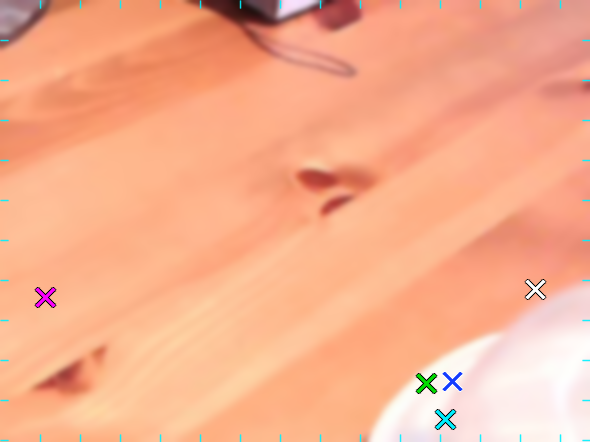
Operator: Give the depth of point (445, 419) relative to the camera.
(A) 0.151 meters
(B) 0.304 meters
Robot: B
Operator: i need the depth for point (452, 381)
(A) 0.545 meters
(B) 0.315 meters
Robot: B
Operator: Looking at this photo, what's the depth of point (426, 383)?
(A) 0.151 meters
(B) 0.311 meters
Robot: B
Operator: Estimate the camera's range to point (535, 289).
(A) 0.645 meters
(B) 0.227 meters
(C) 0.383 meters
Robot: C
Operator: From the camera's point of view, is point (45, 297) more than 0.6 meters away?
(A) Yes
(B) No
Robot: B
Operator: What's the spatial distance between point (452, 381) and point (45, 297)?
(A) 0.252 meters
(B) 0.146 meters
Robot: B
